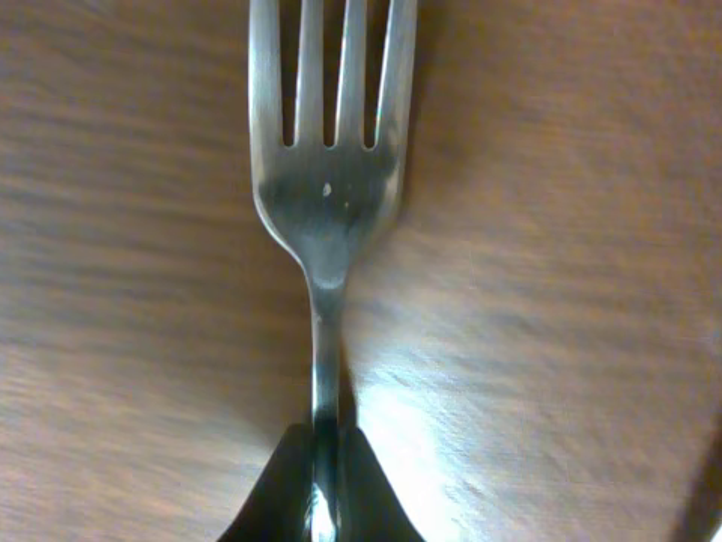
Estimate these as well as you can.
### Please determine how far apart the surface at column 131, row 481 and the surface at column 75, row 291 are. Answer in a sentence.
The direct distance between the surface at column 131, row 481 and the surface at column 75, row 291 works out to 42 millimetres.

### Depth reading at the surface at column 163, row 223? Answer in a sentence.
From the lens, the surface at column 163, row 223 is about 80 millimetres away.

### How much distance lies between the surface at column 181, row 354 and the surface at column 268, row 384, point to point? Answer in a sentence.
The vector from the surface at column 181, row 354 to the surface at column 268, row 384 has a length of 17 millimetres.

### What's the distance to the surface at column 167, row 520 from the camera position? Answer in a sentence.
Looking through the camera, the surface at column 167, row 520 is about 100 millimetres away.

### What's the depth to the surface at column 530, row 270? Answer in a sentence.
From where the picture was taken, the surface at column 530, row 270 is about 90 millimetres away.

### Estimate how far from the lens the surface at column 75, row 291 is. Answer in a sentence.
Seen from the camera, the surface at column 75, row 291 lies at a depth of 82 millimetres.

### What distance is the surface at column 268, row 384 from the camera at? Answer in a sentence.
The camera sees the surface at column 268, row 384 at a depth of 92 millimetres.

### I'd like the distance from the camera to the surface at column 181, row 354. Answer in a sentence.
In this image, the depth of the surface at column 181, row 354 is roughly 88 millimetres.

